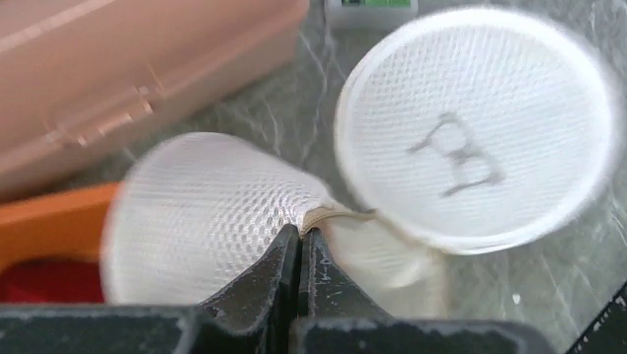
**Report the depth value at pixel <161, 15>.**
Roughly 31.8 cm

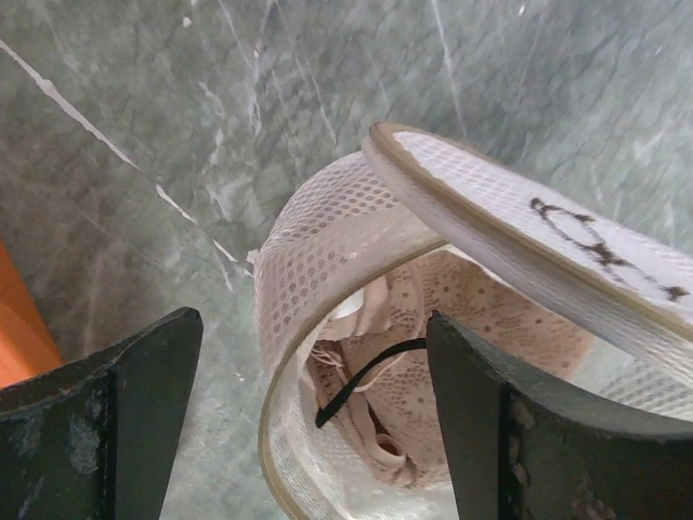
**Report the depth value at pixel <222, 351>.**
Roughly 27.1 cm

